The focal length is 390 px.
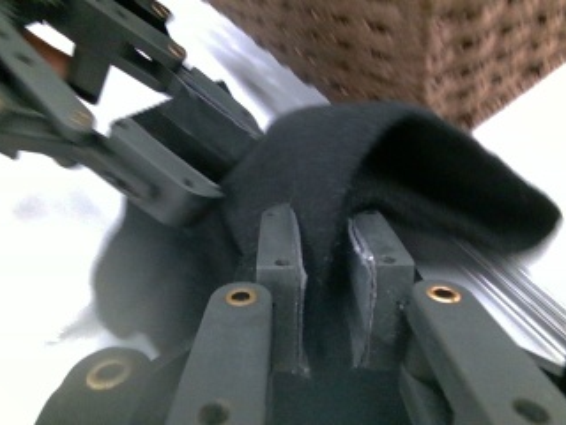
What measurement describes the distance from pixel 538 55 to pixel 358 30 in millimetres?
84

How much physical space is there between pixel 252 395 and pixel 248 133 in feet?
0.375

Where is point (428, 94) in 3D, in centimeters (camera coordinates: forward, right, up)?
(14.0, 5.3, 4.3)

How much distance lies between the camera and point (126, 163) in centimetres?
10.5

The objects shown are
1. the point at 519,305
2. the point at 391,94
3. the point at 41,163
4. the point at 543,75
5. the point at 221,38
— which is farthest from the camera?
the point at 221,38

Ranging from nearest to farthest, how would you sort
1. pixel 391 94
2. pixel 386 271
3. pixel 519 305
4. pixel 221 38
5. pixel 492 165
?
pixel 386 271 → pixel 492 165 → pixel 519 305 → pixel 391 94 → pixel 221 38

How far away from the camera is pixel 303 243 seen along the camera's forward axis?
0.093m

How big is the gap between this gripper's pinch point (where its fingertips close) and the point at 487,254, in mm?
63

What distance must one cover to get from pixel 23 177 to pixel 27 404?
135 mm

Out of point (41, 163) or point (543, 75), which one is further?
point (41, 163)

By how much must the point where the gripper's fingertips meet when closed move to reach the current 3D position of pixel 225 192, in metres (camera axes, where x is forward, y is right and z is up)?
(0.006, -0.027, 0.013)

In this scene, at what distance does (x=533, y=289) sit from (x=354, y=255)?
0.086 m

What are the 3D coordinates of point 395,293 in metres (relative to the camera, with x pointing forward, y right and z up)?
(0.073, 0.021, -0.015)

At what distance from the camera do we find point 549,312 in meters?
0.125

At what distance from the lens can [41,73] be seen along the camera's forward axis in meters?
0.112

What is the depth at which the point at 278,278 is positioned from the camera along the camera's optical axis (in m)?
0.073

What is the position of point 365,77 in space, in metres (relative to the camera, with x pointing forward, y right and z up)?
(0.163, 0.035, 0.058)

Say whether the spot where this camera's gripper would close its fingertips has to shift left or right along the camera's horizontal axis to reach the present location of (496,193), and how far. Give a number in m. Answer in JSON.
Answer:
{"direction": "right", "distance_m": 0.053}

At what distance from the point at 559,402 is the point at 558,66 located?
193mm

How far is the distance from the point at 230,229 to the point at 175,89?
0.204 ft

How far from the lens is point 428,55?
127 mm

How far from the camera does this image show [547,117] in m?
0.170

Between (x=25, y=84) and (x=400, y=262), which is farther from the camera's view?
(x=25, y=84)

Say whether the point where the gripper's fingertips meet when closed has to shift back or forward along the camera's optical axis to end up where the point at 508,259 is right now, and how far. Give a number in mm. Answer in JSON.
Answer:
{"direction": "forward", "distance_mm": 19}

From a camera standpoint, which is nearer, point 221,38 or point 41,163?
point 41,163

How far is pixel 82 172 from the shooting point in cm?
21.7

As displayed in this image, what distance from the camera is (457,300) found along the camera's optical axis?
6.6 cm
